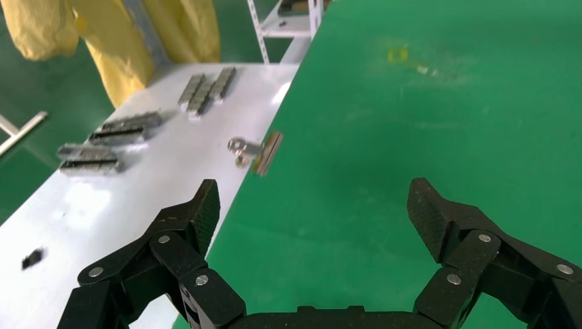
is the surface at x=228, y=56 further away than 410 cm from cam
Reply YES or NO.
NO.
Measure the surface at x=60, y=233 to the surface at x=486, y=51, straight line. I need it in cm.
approx 75.3 cm
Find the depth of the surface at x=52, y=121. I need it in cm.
The surface at x=52, y=121 sits about 199.5 cm away.
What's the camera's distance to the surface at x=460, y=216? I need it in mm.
That's 118 mm.
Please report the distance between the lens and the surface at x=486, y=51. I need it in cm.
Looks like 46.9 cm.
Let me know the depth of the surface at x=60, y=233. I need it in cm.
Estimated at 49.1 cm.
